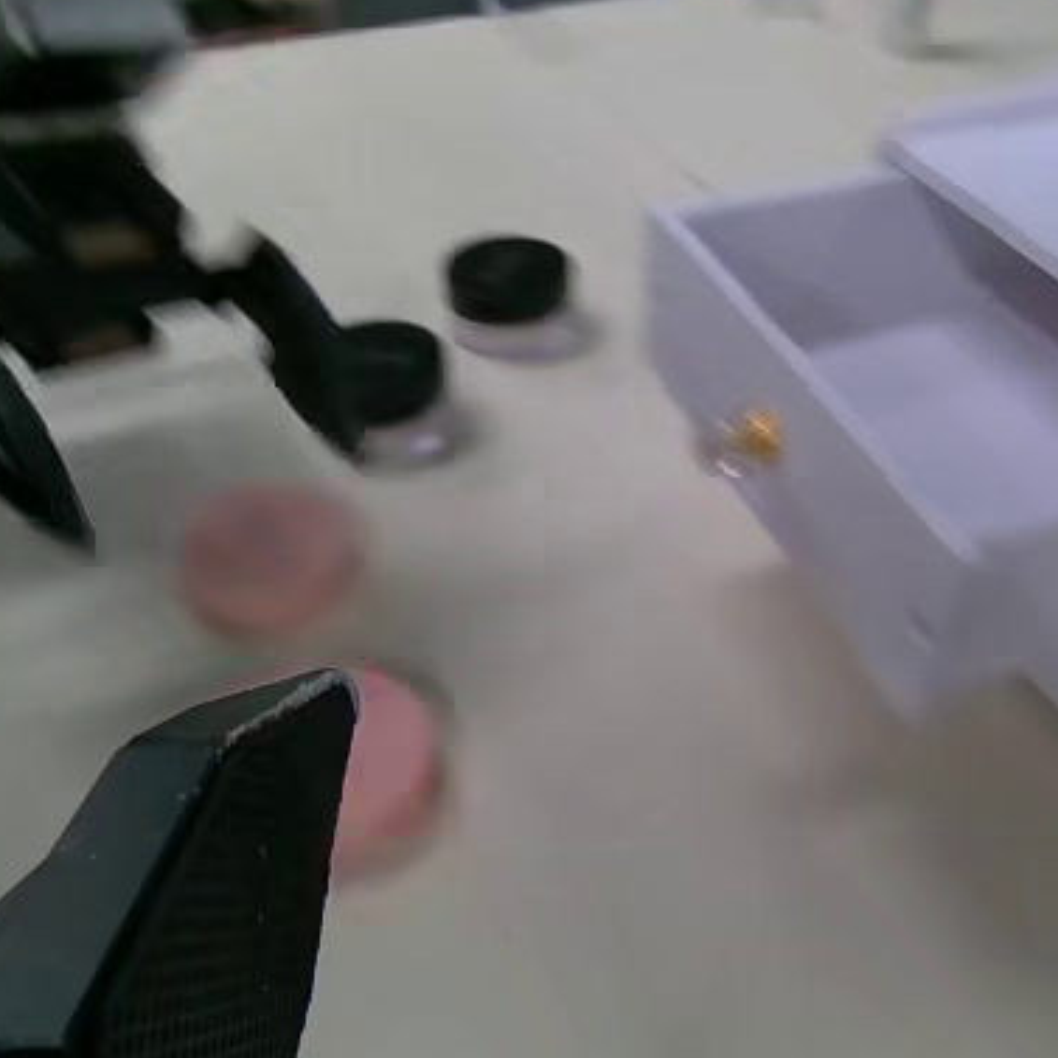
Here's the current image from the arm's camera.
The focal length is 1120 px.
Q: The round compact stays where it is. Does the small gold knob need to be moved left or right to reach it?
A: left
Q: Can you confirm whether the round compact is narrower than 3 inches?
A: Yep
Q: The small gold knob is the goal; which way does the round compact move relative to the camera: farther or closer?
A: closer
